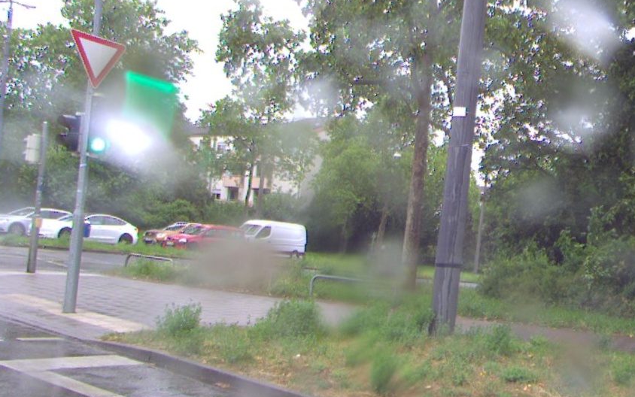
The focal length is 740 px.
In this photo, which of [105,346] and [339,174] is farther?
[339,174]

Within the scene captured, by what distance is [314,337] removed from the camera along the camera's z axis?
951 centimetres

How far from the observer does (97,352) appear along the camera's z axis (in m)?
9.21

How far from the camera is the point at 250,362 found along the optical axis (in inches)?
334

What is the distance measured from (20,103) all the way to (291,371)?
132 feet

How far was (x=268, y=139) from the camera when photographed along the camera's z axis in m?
51.2

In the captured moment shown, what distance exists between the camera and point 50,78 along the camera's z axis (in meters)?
47.1

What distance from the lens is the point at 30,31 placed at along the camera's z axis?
147 ft

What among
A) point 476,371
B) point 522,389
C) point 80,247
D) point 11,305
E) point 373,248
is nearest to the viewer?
point 522,389

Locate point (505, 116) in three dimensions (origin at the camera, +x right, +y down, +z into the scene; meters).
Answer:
(8.69, -3.69, 33.87)

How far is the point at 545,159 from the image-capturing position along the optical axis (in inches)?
1306

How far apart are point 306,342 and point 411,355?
1239 millimetres

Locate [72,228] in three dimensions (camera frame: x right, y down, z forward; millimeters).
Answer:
(-10114, 1365, 34660)

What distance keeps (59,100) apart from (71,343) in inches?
1644

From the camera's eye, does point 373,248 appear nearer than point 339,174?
No

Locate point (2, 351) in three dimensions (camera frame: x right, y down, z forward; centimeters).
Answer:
(-324, 158, 863)

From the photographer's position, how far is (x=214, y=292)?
1675cm

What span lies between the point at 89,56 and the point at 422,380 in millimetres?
7258

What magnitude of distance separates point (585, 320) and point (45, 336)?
31.0ft

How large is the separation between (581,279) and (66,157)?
5372 cm

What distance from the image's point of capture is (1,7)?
1160 cm

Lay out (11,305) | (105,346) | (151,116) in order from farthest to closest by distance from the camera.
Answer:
(151,116) > (11,305) > (105,346)

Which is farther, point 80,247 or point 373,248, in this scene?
point 373,248
